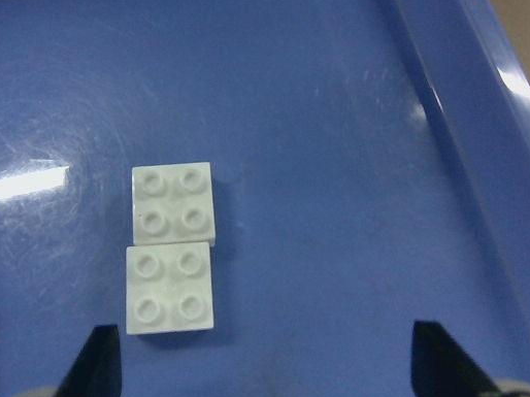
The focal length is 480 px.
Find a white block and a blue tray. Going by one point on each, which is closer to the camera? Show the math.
White block: pixel (169, 275), depth ≈ 18.1 cm
Blue tray: pixel (325, 56), depth ≈ 23.9 cm
Comparison: 18.1 < 23.9
Closer to the camera: white block
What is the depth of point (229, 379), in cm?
18.6
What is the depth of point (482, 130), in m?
0.213
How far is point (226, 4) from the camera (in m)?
0.248
